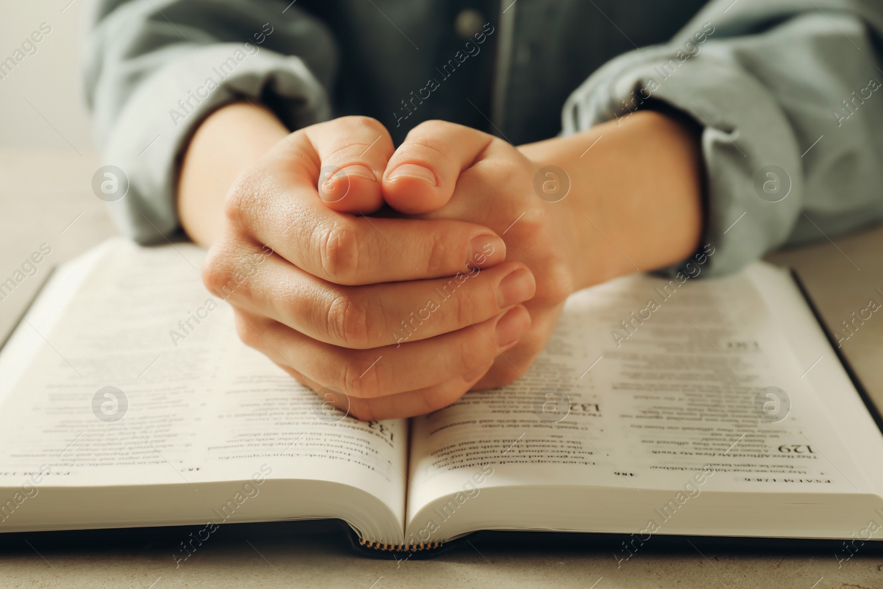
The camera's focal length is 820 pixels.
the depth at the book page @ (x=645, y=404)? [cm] About 26.8 centimeters.
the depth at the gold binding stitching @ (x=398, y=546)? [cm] About 23.1 centimeters.
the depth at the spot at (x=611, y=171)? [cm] About 31.2 centimeters.
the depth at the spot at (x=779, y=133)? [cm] About 33.5 centimeters.
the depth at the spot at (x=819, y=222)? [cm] About 38.1 centimeters.
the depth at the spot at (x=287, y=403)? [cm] About 26.2 centimeters.
